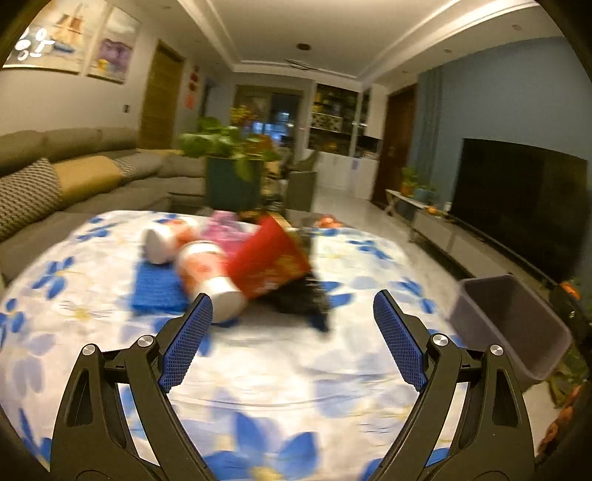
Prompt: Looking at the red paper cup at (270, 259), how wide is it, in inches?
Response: Around 3 in.

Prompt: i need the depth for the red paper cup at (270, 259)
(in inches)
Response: Around 9 in.

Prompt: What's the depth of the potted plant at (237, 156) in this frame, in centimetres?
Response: Around 55 cm.

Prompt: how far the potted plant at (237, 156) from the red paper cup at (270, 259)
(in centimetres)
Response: Around 41 cm.

